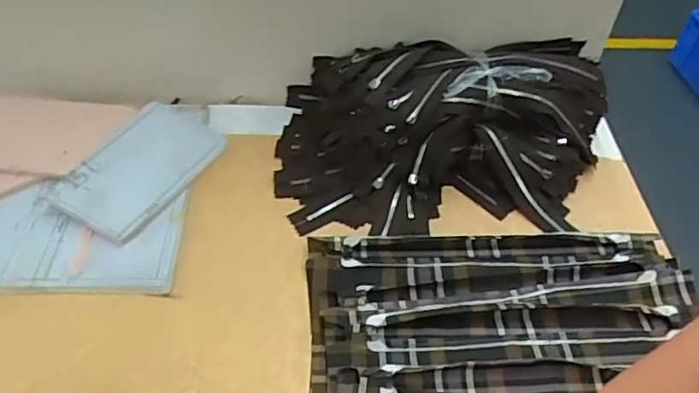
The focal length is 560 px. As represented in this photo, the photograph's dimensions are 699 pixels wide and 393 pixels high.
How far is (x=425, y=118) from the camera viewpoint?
1.953ft

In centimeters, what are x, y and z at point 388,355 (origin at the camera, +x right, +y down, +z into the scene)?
(3.5, 14.2, 49.9)

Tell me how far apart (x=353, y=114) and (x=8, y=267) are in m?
0.371

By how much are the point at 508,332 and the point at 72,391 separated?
385 millimetres

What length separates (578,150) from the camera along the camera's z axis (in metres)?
0.613

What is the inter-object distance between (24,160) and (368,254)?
1.292ft

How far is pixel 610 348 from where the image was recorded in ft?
1.658

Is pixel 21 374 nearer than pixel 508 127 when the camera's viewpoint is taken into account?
Yes

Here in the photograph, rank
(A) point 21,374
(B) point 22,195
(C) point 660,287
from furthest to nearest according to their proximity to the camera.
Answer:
(B) point 22,195, (C) point 660,287, (A) point 21,374

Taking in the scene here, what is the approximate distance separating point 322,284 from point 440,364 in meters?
0.133

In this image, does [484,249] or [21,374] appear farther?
[484,249]

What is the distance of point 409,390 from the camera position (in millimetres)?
477

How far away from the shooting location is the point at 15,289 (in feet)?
1.739

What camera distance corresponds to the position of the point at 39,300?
0.523 meters

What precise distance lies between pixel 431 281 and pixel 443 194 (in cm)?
11.3

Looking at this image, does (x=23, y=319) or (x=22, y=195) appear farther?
(x=22, y=195)

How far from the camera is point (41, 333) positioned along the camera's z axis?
0.502 m

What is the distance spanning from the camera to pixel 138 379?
1.584 feet

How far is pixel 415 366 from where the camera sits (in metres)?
0.478

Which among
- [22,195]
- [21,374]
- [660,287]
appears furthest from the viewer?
[22,195]

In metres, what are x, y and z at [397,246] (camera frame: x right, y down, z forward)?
(0.049, 0.051, 0.571)

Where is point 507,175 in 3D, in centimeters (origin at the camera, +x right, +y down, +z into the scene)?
(17.3, -2.3, 61.7)

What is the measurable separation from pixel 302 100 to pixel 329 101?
0.070 meters
